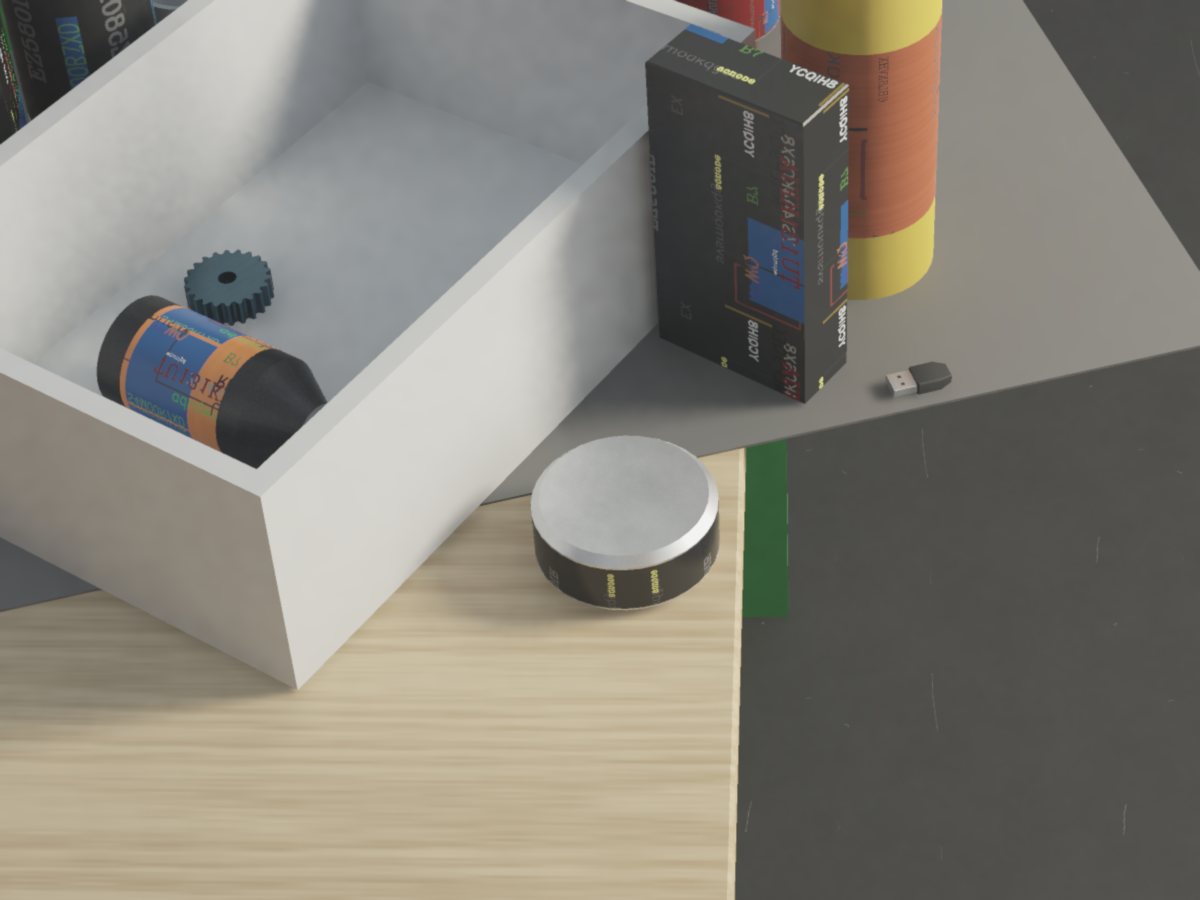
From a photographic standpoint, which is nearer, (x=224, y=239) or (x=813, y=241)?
(x=813, y=241)

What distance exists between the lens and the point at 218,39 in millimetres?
1437

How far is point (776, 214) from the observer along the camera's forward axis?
1289mm

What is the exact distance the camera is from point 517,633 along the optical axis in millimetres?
1264

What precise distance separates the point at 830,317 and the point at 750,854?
931 millimetres

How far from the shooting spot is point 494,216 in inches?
57.93

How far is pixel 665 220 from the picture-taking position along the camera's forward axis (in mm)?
1342

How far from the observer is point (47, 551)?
1.304m

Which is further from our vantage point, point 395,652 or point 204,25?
point 204,25

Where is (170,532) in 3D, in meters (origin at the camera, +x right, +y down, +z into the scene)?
(-0.186, 0.036, 1.225)

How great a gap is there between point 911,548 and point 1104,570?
0.164 m

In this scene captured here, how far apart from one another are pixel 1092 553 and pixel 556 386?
1.157 meters

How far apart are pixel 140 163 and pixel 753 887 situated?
957mm

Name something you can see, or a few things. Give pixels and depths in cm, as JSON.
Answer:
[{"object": "box", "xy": [750, 210], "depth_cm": 129.9}, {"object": "plug", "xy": [919, 379], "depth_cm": 135.7}]

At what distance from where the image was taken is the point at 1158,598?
7.758 ft

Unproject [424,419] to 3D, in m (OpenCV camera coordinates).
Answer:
(-0.078, -0.014, 1.250)

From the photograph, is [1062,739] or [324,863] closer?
[324,863]

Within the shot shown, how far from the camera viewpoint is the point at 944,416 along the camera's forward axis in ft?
8.328
